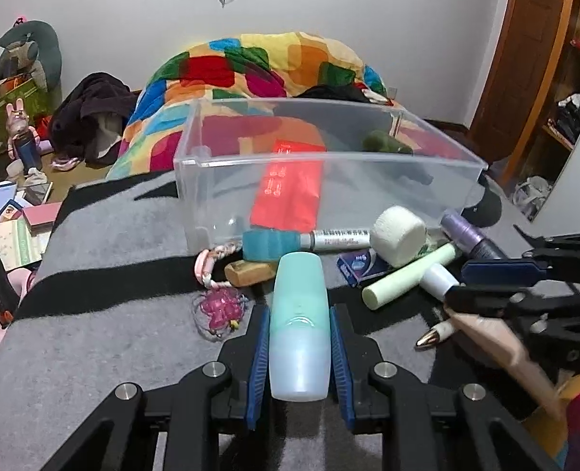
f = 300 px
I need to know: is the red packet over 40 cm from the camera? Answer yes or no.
No
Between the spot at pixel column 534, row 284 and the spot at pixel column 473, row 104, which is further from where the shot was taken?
The spot at pixel column 473, row 104
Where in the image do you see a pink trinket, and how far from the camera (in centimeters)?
column 219, row 307, 16.9 cm
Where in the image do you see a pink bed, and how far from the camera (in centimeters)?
Not visible
